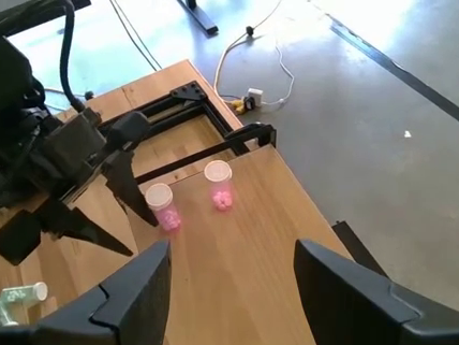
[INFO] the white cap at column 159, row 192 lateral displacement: 2.2 inches left
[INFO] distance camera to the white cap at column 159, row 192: 13.6 inches
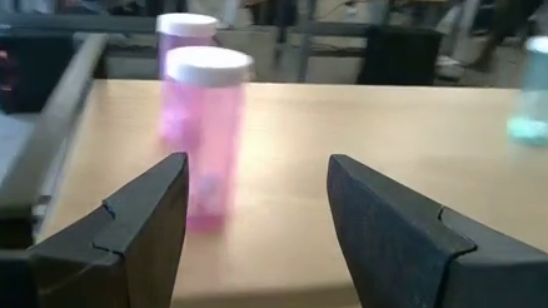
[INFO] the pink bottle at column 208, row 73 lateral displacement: 0.7 inches left
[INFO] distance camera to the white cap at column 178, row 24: 7.2 inches
